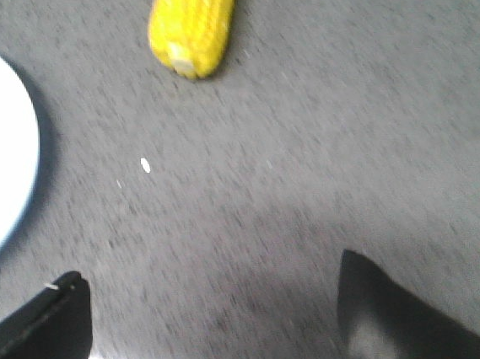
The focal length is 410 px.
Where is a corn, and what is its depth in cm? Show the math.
Position in the image: (190, 22)
Edge pixels: (148, 35), (227, 35)
Span in pixels = 227 - 148 = 79 px
Physical span ≈ 5.3 cm
Distance from the camera = focal length · physical span / span in pixels = 410 · 5.3 / 79 = 27.5 cm
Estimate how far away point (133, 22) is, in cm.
31.7
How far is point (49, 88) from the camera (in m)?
0.300
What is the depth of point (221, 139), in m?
0.287
